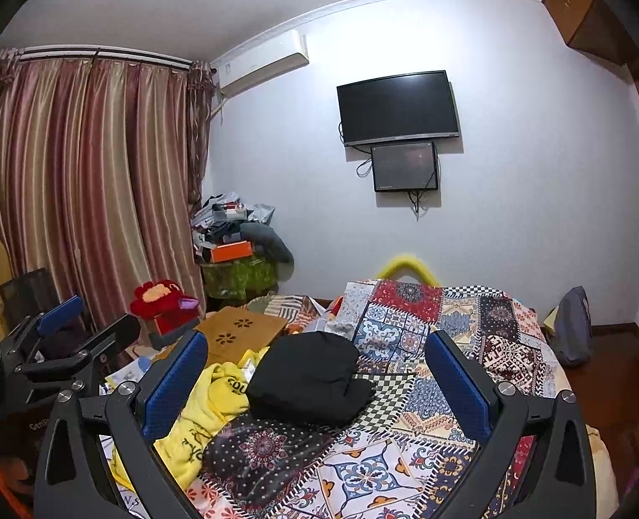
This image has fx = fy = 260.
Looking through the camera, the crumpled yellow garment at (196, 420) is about 43.4cm away.
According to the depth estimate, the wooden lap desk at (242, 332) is 94.3cm from the camera.
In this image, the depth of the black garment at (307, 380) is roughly 50.9cm.
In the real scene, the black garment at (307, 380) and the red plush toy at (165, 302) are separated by 90.4cm, point to point.
